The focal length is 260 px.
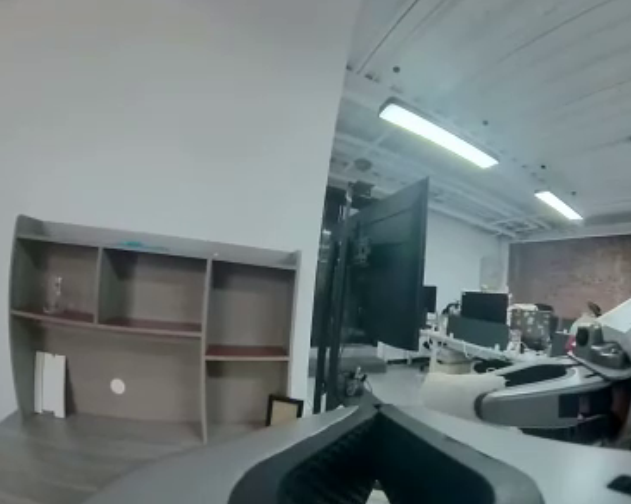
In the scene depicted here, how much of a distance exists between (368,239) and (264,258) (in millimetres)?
611

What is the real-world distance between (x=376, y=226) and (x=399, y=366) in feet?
11.520

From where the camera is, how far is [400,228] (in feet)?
3.599

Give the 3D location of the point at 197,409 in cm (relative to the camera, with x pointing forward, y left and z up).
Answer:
(79.8, 42.8, -52.8)

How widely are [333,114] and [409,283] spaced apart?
30.36 inches

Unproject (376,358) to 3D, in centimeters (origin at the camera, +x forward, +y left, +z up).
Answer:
(373.5, -90.8, -165.0)

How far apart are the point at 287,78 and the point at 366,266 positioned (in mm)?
945

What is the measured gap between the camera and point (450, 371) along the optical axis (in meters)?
2.566

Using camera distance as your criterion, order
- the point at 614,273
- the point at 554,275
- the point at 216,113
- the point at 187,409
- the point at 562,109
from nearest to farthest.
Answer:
the point at 187,409 < the point at 216,113 < the point at 562,109 < the point at 614,273 < the point at 554,275

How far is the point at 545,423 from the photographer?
0.120m

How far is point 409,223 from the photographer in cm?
104.4

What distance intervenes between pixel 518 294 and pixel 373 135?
163.51 inches

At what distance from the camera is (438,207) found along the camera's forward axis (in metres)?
3.745

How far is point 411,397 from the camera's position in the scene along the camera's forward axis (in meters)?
2.677

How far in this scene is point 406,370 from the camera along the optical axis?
146.94 inches

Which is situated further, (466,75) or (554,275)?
(554,275)

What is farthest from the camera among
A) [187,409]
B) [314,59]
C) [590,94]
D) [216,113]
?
[590,94]

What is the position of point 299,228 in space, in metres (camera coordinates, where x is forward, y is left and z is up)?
(0.958, 0.061, 0.085)

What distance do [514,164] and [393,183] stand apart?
166.5cm

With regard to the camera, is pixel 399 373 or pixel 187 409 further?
pixel 399 373

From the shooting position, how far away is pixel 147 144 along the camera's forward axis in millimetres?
826

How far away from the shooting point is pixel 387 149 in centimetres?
274.9

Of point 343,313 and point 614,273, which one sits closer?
point 343,313
